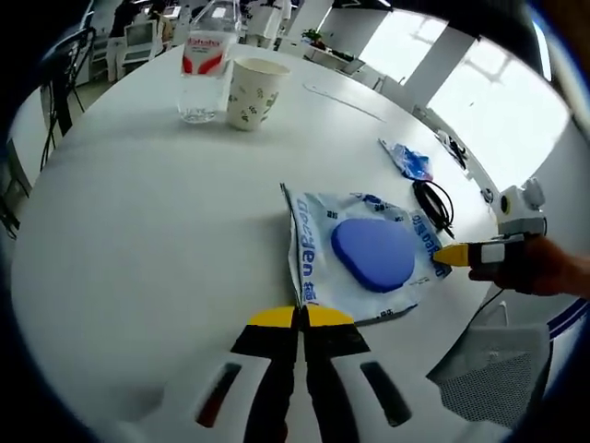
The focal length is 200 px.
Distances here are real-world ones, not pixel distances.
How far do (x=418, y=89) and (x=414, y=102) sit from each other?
1376 millimetres

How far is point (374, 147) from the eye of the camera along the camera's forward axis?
0.339 m

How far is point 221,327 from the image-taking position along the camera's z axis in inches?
3.96

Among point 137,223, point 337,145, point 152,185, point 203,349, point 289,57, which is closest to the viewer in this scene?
point 203,349

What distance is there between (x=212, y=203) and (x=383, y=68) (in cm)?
419.0

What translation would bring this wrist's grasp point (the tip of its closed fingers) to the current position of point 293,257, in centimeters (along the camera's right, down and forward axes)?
(-0.3, -2.3, 1.6)

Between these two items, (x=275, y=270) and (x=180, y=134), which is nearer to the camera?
(x=275, y=270)

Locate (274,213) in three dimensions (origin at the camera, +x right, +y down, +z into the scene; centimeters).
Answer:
(-2.3, -0.5, 16.3)

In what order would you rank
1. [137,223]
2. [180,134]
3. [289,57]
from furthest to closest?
[289,57]
[180,134]
[137,223]

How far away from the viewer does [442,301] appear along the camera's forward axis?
18.9 centimetres

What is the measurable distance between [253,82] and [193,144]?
0.290 ft

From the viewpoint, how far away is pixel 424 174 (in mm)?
362

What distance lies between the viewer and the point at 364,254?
158mm

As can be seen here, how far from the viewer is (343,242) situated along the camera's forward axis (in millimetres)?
157

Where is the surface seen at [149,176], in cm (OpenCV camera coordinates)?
(-13.4, -3.8, 13.1)

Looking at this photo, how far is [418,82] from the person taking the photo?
2.079 meters

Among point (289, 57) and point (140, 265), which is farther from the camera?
point (289, 57)

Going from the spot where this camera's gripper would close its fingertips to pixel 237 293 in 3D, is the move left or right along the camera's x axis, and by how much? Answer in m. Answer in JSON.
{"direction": "left", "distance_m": 0.039}

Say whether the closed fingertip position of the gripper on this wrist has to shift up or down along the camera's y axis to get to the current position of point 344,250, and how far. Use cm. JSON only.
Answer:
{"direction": "up", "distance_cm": 2.6}

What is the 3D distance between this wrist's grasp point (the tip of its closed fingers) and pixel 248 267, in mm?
39

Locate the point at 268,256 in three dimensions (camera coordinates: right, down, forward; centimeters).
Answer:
(-2.4, 2.7, 14.1)

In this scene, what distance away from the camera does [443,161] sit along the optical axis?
682 mm

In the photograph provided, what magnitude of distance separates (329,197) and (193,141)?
15.6 cm

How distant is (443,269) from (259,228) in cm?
23.1

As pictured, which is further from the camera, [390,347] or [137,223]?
[390,347]

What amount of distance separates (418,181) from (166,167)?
1.306 feet

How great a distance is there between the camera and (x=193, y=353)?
0.273ft
